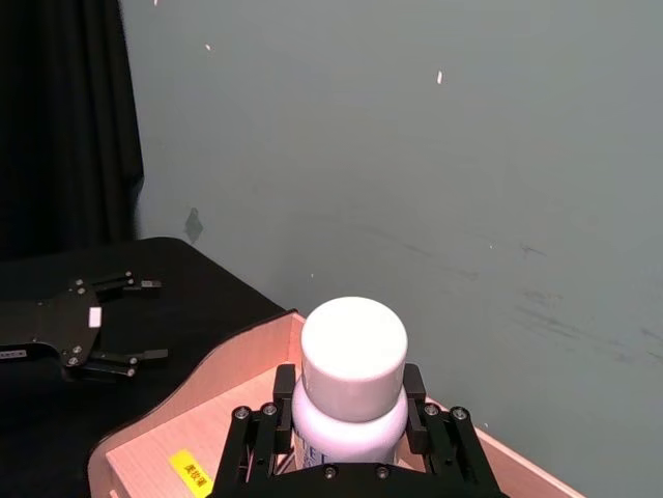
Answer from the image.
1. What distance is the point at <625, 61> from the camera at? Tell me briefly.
The distance from the camera to the point at <625, 61> is 307 mm.
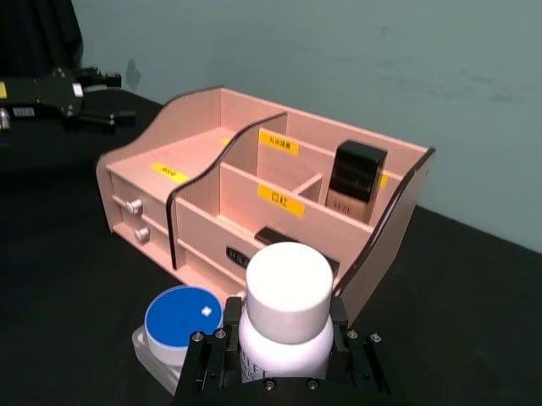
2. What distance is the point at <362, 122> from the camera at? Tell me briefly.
The distance from the camera to the point at <362, 122> is 511 mm.
